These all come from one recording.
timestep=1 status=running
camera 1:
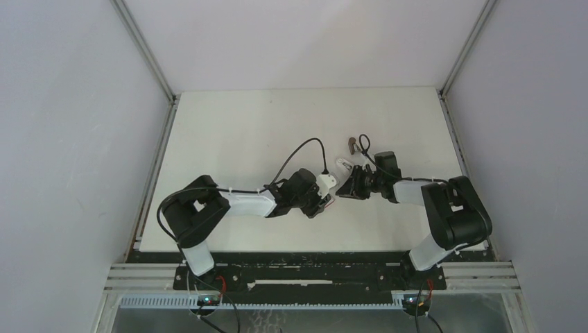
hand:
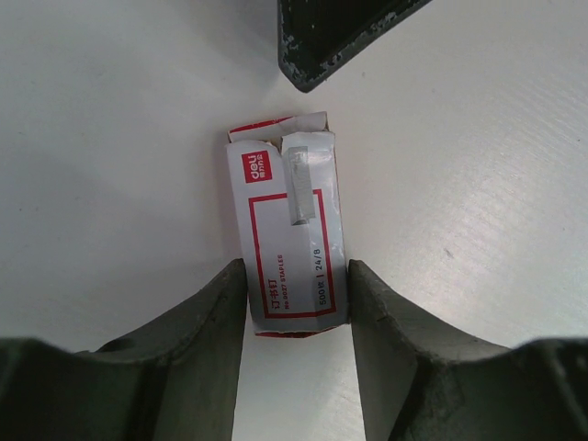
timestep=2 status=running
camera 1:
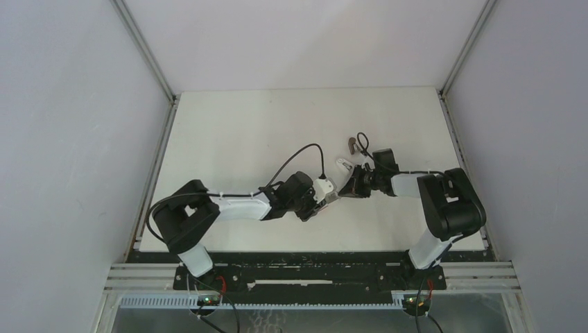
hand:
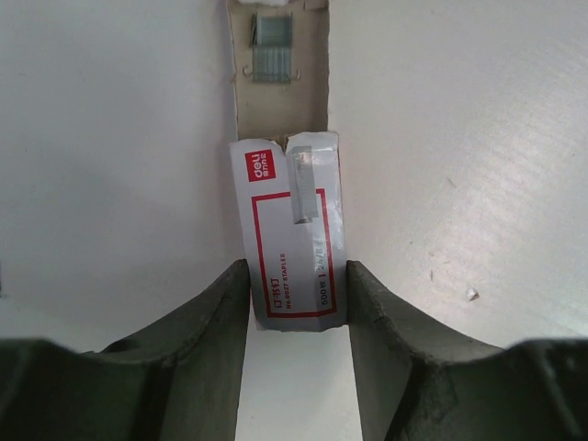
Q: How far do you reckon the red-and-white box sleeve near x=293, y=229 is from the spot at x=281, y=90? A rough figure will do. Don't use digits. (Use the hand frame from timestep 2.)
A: five centimetres
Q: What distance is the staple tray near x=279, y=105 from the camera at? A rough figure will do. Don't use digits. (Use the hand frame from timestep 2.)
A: fifteen centimetres
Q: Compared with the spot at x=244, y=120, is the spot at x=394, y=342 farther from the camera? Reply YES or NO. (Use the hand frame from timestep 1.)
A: NO
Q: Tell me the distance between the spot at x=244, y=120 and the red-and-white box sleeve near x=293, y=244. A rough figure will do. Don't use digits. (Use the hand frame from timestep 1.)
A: five centimetres
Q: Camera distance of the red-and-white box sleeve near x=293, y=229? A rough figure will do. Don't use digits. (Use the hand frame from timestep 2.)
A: thirteen centimetres
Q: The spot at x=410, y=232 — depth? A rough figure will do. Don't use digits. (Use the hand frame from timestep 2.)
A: fifteen centimetres
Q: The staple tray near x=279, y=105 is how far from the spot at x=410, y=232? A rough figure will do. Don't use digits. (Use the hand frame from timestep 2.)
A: seven centimetres
